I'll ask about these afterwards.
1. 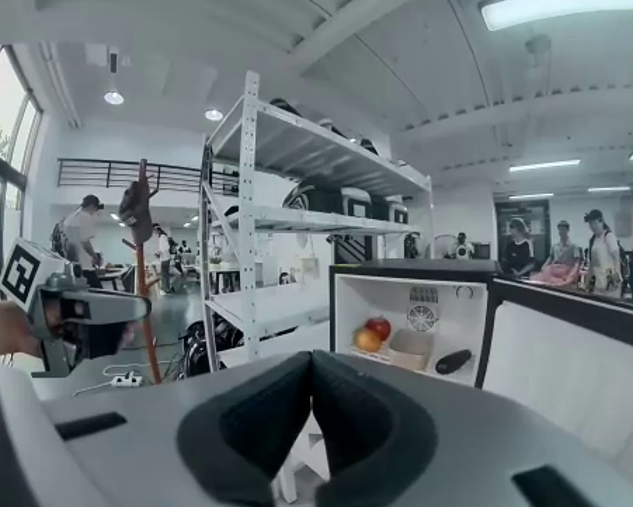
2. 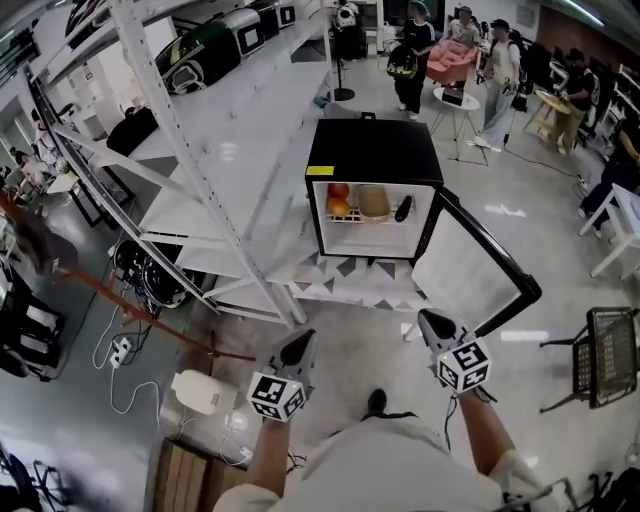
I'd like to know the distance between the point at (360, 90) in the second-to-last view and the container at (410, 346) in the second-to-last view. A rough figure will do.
Straight-line distance, the point at (360, 90) in the second-to-last view to the container at (410, 346) in the second-to-last view: 2.3 m.

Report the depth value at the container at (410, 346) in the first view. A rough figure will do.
The container at (410, 346) in the first view appears at a camera distance of 0.6 m.

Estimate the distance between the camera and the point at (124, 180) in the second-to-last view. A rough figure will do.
The image puts the point at (124, 180) in the second-to-last view at a depth of 4.4 m.

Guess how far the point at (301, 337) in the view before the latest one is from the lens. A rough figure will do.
In camera coordinates, the point at (301, 337) in the view before the latest one has a depth of 1.4 m.

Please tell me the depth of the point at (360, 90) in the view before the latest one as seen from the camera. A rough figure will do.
The image puts the point at (360, 90) in the view before the latest one at a depth of 1.9 m.

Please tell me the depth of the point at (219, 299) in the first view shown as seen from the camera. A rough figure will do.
From the lens, the point at (219, 299) in the first view shown is about 1.1 m away.

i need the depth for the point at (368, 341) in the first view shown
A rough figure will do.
Looking through the camera, the point at (368, 341) in the first view shown is about 0.6 m away.

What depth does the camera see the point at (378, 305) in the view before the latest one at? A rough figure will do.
Judging by eye, the point at (378, 305) in the view before the latest one is 0.7 m from the camera.

